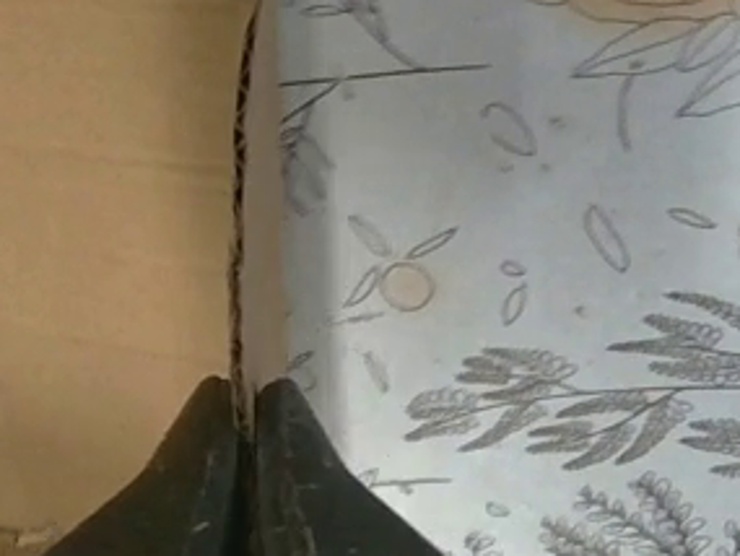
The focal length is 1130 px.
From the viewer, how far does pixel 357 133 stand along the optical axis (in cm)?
19.0

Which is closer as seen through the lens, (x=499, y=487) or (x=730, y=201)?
(x=730, y=201)

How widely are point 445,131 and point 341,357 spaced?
1.87 inches

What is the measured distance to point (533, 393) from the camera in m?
0.20

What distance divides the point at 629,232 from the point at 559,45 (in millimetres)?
34

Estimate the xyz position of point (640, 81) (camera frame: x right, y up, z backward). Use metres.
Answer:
(0.041, 0.031, -0.179)

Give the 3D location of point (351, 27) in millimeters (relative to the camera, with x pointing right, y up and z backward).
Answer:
(-3, 41, -182)

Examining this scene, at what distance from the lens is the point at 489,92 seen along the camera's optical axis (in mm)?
184

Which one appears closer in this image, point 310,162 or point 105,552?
point 105,552

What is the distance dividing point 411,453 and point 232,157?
0.07 m

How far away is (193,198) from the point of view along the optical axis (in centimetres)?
19.5

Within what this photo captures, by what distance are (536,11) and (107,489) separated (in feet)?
0.41

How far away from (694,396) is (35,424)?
4.89 inches

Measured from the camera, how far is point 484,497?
21.6 centimetres

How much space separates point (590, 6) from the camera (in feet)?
0.58

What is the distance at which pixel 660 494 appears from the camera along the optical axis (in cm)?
21.0

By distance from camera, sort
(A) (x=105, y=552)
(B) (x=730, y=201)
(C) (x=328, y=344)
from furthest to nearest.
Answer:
(C) (x=328, y=344) > (B) (x=730, y=201) > (A) (x=105, y=552)

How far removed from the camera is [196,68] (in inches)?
7.28

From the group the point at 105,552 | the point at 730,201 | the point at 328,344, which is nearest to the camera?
the point at 105,552

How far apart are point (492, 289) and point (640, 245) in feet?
0.08

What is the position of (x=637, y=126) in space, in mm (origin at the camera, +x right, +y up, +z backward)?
(42, 24, -182)

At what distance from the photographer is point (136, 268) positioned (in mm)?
202
